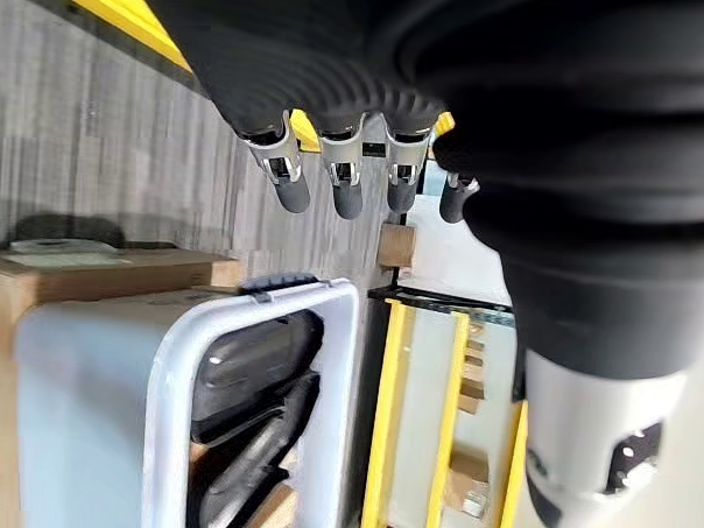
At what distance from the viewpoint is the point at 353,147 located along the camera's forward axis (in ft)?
0.506

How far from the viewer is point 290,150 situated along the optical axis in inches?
5.74

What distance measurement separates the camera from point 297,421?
564mm

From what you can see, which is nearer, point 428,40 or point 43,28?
point 428,40

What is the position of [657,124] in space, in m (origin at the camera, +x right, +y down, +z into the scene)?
(0.037, -0.017, 0.043)

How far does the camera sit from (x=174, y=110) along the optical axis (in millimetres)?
709

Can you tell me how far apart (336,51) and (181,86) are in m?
0.770

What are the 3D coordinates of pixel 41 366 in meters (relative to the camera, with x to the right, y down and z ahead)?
(-0.313, 0.104, 0.376)

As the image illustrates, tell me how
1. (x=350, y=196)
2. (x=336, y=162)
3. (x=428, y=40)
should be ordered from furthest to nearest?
(x=350, y=196) > (x=336, y=162) > (x=428, y=40)

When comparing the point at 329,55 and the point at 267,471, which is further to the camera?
the point at 267,471

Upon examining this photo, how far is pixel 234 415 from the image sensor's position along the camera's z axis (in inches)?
16.91

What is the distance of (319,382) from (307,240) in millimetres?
637

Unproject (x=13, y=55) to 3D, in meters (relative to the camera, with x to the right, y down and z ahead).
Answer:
(-0.428, -0.263, 0.491)

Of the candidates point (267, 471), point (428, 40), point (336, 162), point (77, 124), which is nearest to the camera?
point (428, 40)

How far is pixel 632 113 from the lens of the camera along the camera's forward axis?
0.044 m

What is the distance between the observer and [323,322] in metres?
0.598

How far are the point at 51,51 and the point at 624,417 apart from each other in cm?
72.3

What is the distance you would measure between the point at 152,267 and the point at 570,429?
1.897 ft

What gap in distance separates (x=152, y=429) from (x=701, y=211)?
0.321 metres

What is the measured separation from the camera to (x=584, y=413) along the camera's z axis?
59 mm

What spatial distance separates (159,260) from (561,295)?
624 millimetres

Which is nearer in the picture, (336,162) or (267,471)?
(336,162)

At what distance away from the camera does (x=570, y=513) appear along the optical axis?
0.066 m
